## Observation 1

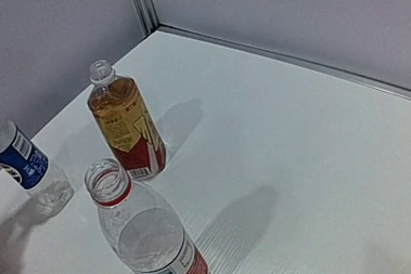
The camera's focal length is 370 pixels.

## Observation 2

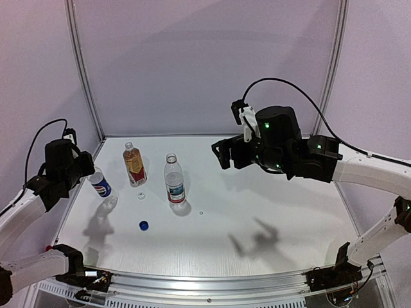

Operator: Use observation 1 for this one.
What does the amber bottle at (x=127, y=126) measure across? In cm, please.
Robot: 7.1
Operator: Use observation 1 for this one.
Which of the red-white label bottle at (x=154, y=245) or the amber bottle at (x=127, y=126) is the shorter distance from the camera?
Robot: red-white label bottle
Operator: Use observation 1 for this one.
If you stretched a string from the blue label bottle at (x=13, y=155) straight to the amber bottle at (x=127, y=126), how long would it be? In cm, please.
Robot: 16.4
